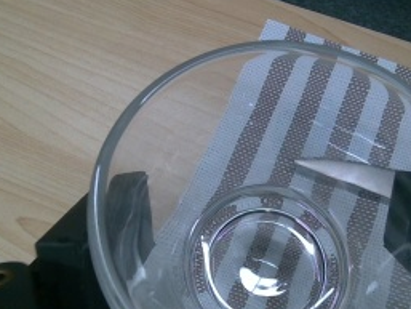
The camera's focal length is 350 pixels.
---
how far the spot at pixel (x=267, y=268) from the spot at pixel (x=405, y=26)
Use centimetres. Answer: 115.9
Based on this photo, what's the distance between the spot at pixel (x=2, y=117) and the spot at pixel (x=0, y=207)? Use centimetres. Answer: 5.2
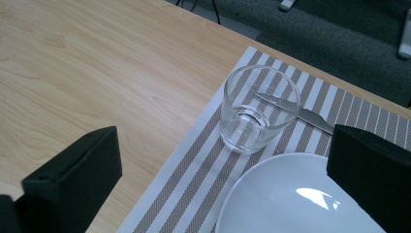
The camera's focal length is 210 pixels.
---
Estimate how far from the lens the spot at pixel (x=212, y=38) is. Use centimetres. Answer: 35.4
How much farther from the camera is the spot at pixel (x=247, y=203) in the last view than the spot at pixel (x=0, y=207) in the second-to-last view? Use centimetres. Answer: 4.1
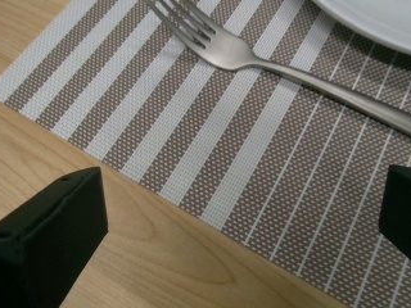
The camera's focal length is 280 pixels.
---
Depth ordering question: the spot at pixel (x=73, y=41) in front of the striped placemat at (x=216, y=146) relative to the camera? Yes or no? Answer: No.
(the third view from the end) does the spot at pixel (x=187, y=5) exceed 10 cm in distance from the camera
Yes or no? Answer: Yes.
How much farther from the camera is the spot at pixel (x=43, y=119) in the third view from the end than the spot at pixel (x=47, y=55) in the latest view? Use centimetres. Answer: 3.6
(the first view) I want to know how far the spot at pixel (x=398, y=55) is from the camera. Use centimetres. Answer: 20.0
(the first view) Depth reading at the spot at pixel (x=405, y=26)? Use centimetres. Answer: 103.0
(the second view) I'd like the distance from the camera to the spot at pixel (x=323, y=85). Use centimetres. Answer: 31.8
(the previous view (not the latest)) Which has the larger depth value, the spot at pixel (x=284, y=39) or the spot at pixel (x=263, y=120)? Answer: spot at pixel (x=284, y=39)
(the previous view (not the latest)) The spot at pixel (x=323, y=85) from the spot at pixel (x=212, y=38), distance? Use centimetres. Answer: 18.9
